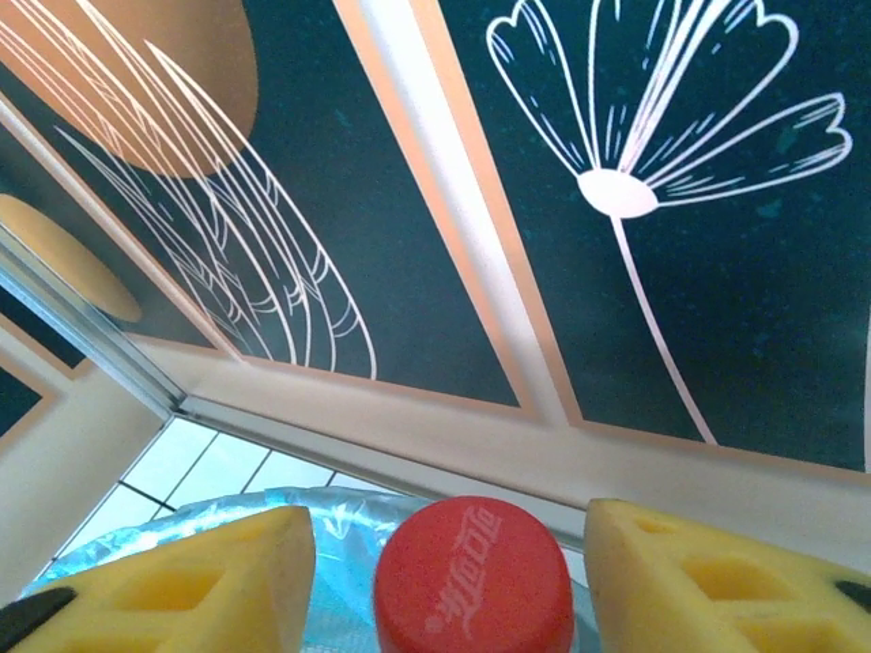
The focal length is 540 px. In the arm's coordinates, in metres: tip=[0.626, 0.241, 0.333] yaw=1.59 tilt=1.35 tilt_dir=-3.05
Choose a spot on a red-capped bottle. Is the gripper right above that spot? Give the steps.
Red-capped bottle: pixel (470, 574)
Going straight down, the gripper lands at: (447, 530)
Error right in the image ≈ 0.008 m
Error up in the image ≈ -0.014 m
Image right, in the arm's axes = (cos(yaw), sin(yaw)) = (cos(1.59), sin(1.59)) = (-0.019, 1.000)
Image up, in the arm's axes = (-sin(yaw), cos(yaw)) = (-1.000, -0.019)
Move = error right * image right + error up * image up = 0.008 * (-0.019, 1.000) + (-0.014) * (-1.000, -0.019) = (0.014, 0.008) m
New position = tip + move = (0.626, 0.241) + (0.014, 0.008) = (0.640, 0.249) m
Length of the move = sqrt(0.014^2 + 0.008^2) = 0.016 m
Lined up (within 0.02 m)? 0.016 < 0.02, so yes
